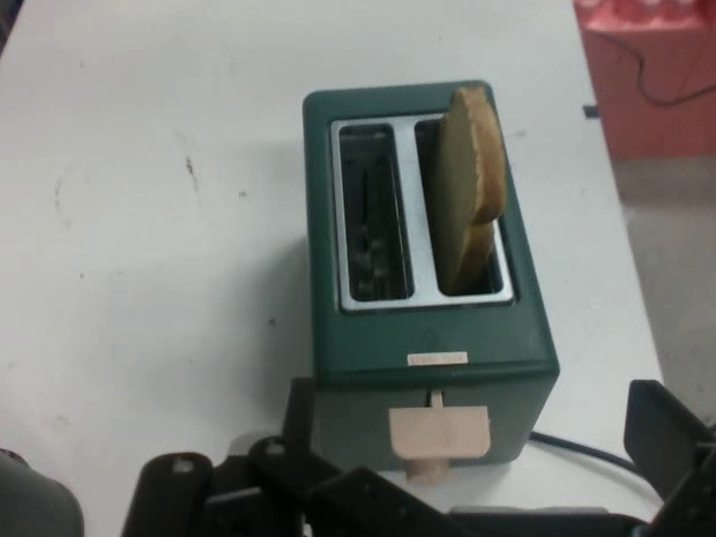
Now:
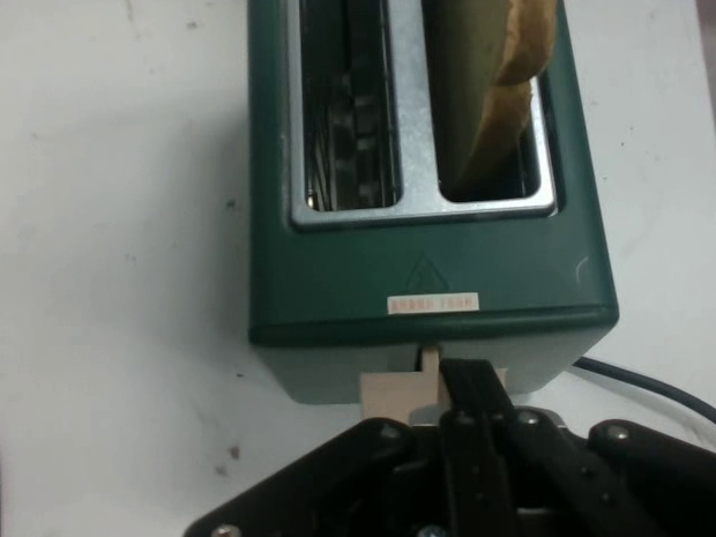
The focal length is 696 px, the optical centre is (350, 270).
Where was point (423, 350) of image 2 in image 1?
[431, 393]
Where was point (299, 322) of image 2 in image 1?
[348, 372]
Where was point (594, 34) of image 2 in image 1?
[539, 204]
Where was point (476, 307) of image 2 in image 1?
[466, 361]
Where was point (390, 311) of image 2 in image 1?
[409, 363]
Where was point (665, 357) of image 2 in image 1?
[610, 437]
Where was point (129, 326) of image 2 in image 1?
[191, 414]
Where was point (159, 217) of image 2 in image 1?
[216, 332]
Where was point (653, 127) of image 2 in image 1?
[587, 269]
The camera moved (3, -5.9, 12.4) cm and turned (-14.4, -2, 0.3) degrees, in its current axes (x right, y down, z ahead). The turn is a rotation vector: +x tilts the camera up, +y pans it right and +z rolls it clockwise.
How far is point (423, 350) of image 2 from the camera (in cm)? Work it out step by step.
Same point in image 1: (431, 393)
Lens distortion: small
Without the rotation = (431, 393) rotated by (14.4, 2, -0.3) degrees = (455, 216)
Disparity in y = 216 - 350 = -134 px
Pixels from centre = 216 - 270 = -54 px
Depth = (focal length × move down - pixels from centre × move ahead) / disparity = (696 × (-5.9) - (-54) × 12.4) / (-134) = (-4106.4 - (-669.6)) / (-134) = -3436.8 / (-134) = 25.6 cm
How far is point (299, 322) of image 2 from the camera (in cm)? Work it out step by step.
Same point in image 1: (348, 372)
Lens distortion: small
Without the rotation = (348, 372) rotated by (14.4, 2, -0.3) degrees = (372, 196)
Disparity in y = 196 - 322 = -126 px
Pixels from centre = 196 - 270 = -74 px
Depth = (focal length × move down - pixels from centre × move ahead) / disparity = (696 × (-5.9) - (-74) × 12.4) / (-126) = (-4106.4 - (-917.6)) / (-126) = -3188.8 / (-126) = 25.3 cm
